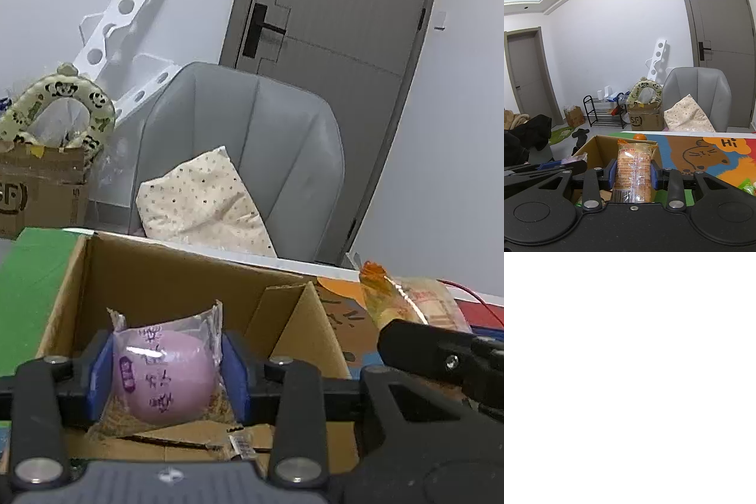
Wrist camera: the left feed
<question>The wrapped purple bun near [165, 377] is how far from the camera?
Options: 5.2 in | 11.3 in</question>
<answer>5.2 in</answer>
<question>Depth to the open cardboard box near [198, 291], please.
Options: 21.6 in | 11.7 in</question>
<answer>11.7 in</answer>
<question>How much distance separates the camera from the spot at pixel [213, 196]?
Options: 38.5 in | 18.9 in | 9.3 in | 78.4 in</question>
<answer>38.5 in</answer>
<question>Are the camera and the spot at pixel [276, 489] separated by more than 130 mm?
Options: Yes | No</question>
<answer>No</answer>
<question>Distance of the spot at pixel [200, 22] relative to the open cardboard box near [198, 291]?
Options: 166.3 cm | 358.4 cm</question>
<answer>166.3 cm</answer>
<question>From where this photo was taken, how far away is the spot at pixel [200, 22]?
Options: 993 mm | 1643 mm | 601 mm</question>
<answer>1643 mm</answer>
